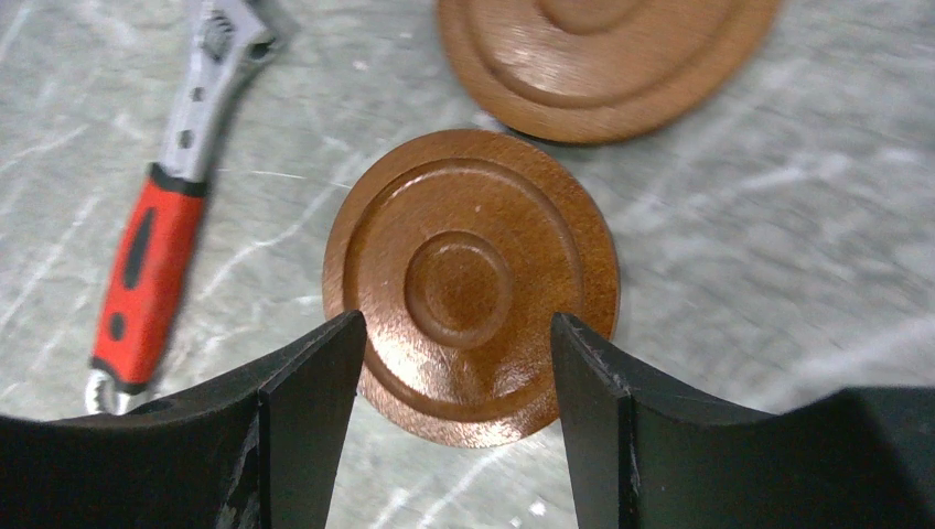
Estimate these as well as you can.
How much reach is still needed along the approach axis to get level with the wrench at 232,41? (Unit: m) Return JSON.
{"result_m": 0.117}

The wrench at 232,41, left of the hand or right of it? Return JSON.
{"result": "left"}

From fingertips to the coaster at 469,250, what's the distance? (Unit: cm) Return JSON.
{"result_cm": 2.7}

